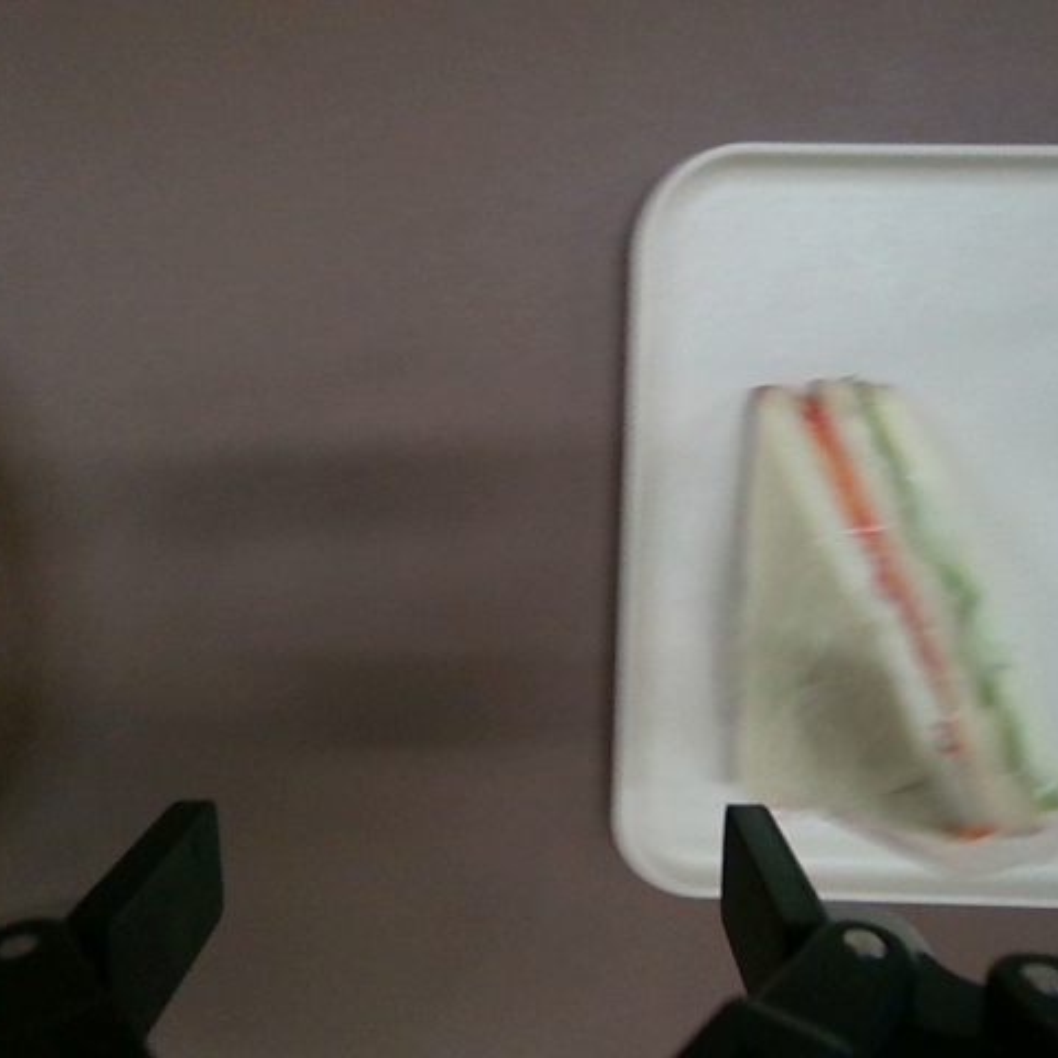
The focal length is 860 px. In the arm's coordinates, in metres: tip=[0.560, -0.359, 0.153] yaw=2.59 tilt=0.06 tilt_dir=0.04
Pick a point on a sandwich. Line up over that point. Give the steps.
Sandwich: at (884, 607)
Going straight down, the gripper lands at: (525, 603)
Error right in the picture ≈ 0.126 m
Error up in the picture ≈ 0.001 m
Picture right, in the arm's axes = (cos(yaw), sin(yaw)) = (cos(2.59), sin(2.59)) = (-0.852, 0.524)
Picture up, in the arm's axes = (-sin(yaw), cos(yaw)) = (-0.524, -0.852)
Move = error right · picture right + error up · picture up = 0.126 · (-0.852, 0.524) + 0.001 · (-0.524, -0.852) = (-0.108, 0.065) m
Goal = tip + move = (0.560, -0.359) + (-0.108, 0.065) = (0.452, -0.294) m
Distance to move = √((-0.108)² + 0.065²) = 0.126 m
Already lined up (within 0.02 m)? 0.126 ≥ 0.02, so no
